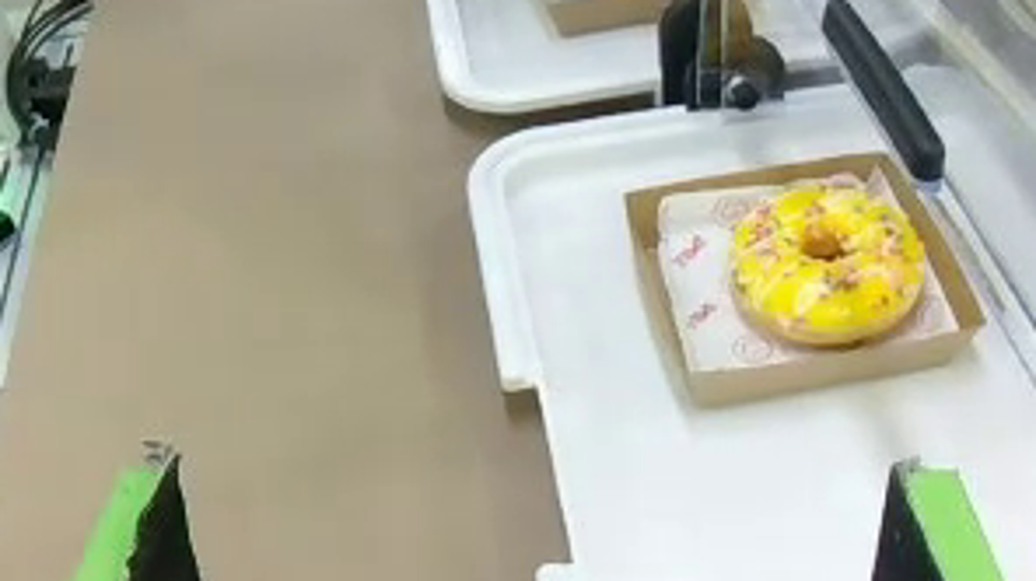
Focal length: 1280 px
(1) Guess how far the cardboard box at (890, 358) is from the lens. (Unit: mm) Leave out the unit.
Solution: 549
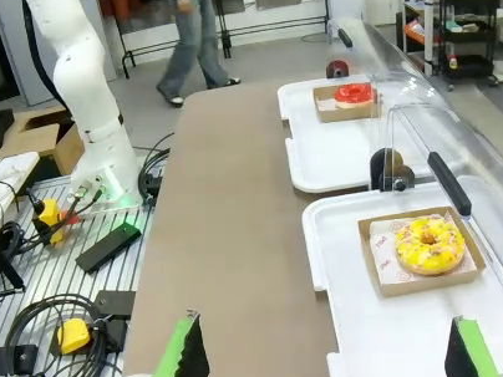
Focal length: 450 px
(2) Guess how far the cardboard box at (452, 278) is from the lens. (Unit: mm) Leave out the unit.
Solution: 548
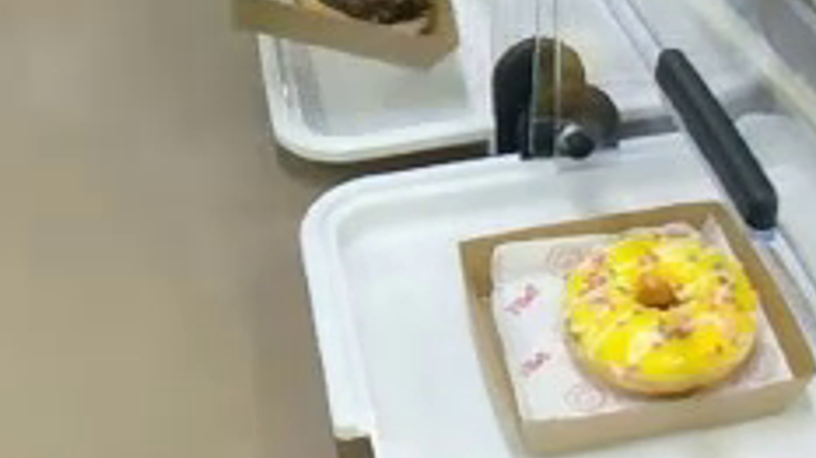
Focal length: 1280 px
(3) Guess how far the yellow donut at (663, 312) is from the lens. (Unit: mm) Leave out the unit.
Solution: 579
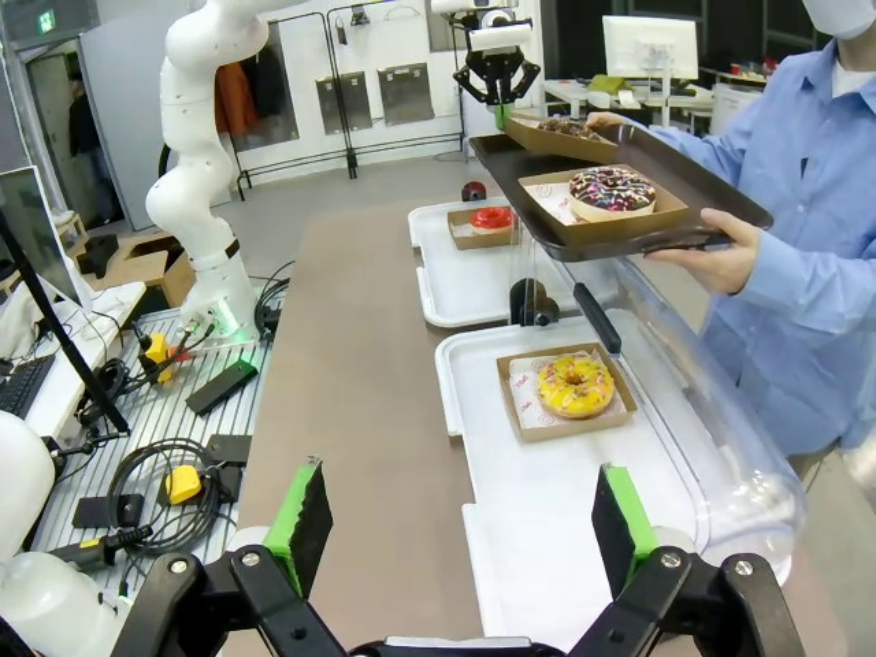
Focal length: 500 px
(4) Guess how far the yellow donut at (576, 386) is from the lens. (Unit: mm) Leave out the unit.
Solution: 576
